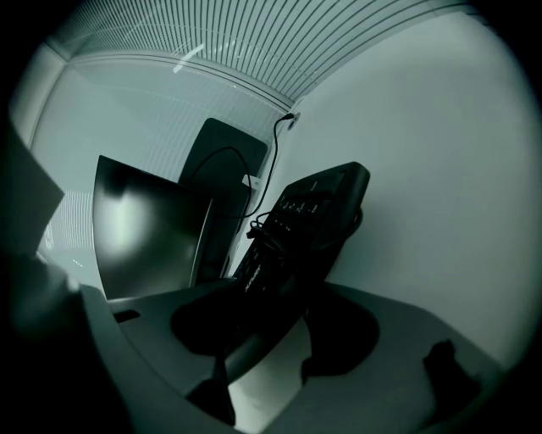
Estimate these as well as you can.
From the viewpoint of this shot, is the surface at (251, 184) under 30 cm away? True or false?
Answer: False
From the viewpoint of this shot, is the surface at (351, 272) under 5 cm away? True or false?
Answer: False
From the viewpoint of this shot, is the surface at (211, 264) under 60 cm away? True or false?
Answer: True
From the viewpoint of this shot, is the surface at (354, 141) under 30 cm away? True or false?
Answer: True
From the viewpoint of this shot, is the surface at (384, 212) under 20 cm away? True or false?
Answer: True
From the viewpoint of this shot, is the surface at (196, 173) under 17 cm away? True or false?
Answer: False
